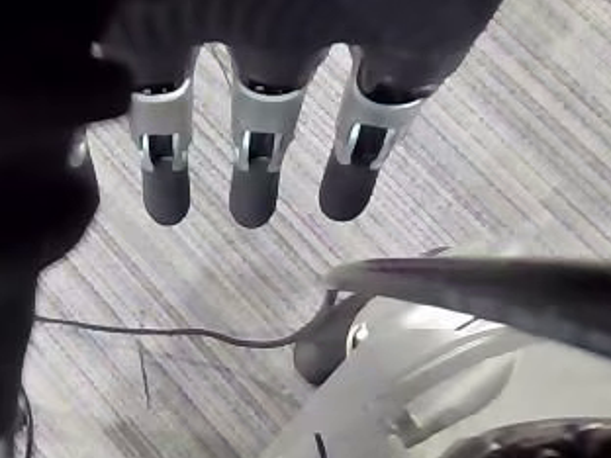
Query: How far is the spot at pixel 61,233 from me, looking through this camera? No need to be exact.
Result: 6 cm
Query: I need the actual distance from the spot at pixel 337,402 to the spot at pixel 4,294, not the on-screen one. No need to be exact.
Result: 23 cm
Query: Which is at less depth: the spot at pixel 474,184 or the spot at pixel 4,294?
Result: the spot at pixel 4,294
Query: Of the two, the spot at pixel 337,402 and the spot at pixel 463,457, which one is farther back?
Result: the spot at pixel 337,402
